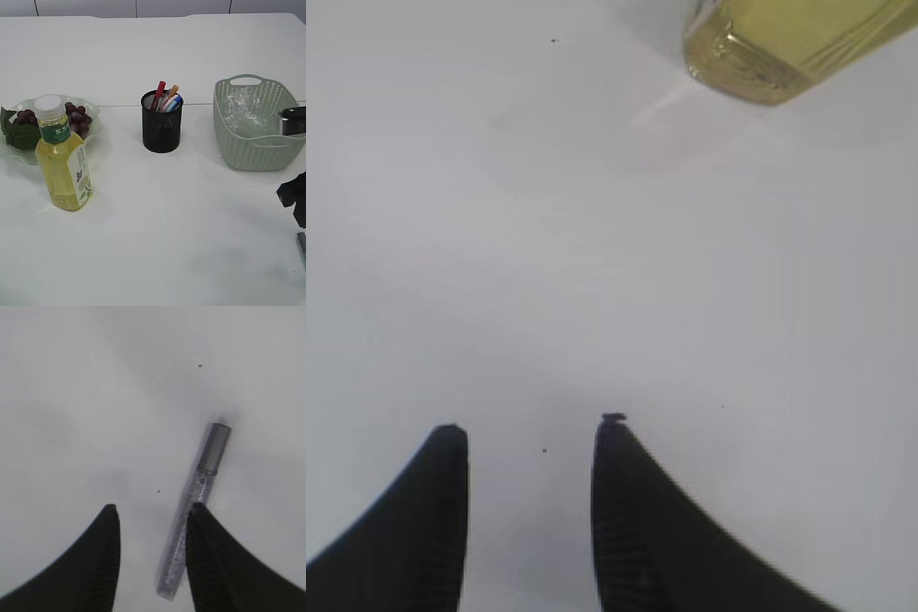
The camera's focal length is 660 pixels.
hmm, the bottle at <785, 46>... left of my hand or right? Tell me briefly.

That's right.

Moving forward 11 inches along where it's aimed, does the hand stay short of the bottle at <785, 46>? Return a boolean.

false

